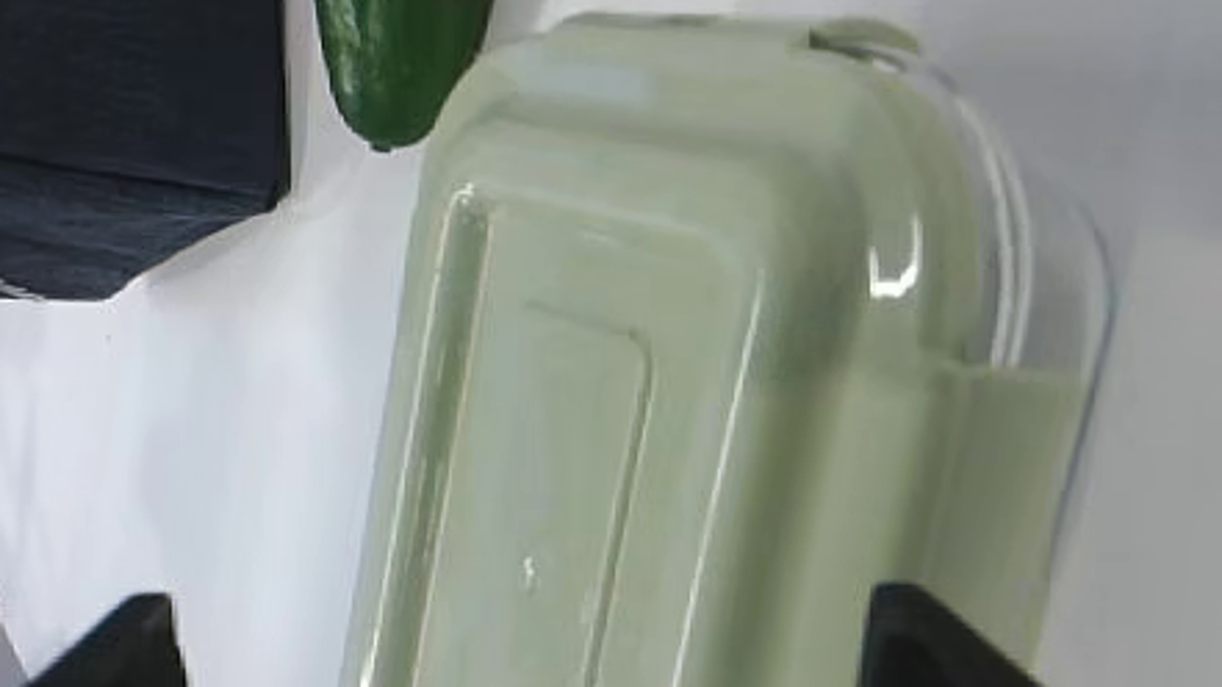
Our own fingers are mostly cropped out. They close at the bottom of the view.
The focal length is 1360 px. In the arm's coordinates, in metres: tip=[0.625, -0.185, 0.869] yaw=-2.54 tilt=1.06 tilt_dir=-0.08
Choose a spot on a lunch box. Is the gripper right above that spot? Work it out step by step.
Lunch box: at (658, 533)
Where the gripper would land: (1125, 650)
Error right in the image ≈ -0.021 m
Error up in the image ≈ 0.016 m
Image right, in the arm's axes = (cos(yaw), sin(yaw)) = (cos(-2.54), sin(-2.54)) = (-0.824, -0.566)
Image up, in the arm's axes = (-sin(yaw), cos(yaw)) = (0.566, -0.824)
Move = error right · image right + error up · image up = -0.021 · (-0.824, -0.566) + 0.016 · (0.566, -0.824) = (0.026, -0.001) m
Goal = tip + move = (0.625, -0.185) + (0.026, -0.001) = (0.651, -0.186) m
Length of the move = √(0.026² + (-0.001)²) = 0.026 m
Lined up (within 0.02 m)? 0.026 ≥ 0.02, so no
